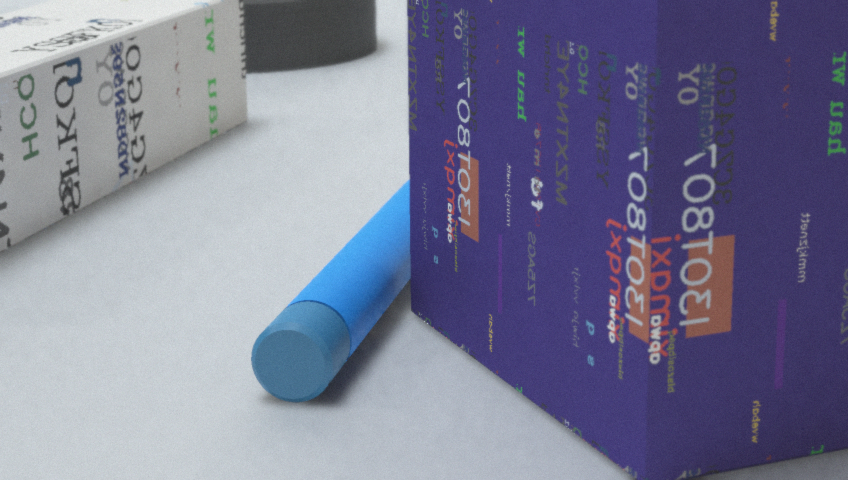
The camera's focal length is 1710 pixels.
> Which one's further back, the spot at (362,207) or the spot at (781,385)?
spot at (362,207)
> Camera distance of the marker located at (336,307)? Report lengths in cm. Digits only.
29.4
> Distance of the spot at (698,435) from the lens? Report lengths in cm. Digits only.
25.1
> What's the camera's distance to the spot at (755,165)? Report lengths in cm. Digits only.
24.3
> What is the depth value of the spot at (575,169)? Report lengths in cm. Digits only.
25.9
